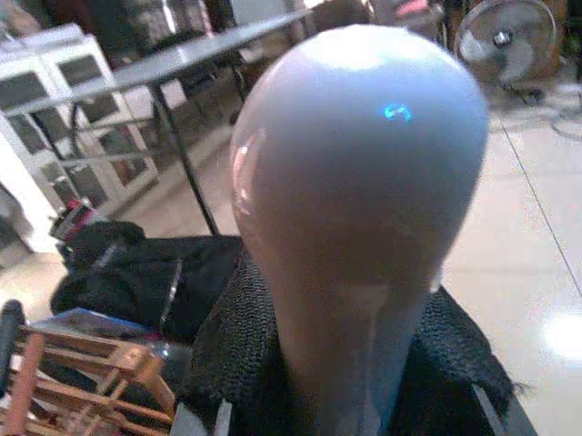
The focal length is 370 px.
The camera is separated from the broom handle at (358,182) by six centimetres.
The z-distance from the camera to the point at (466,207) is six centimetres.
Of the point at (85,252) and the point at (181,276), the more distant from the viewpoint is the point at (85,252).
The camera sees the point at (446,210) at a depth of six centimetres.
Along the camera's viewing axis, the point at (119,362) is forty-five centimetres out.
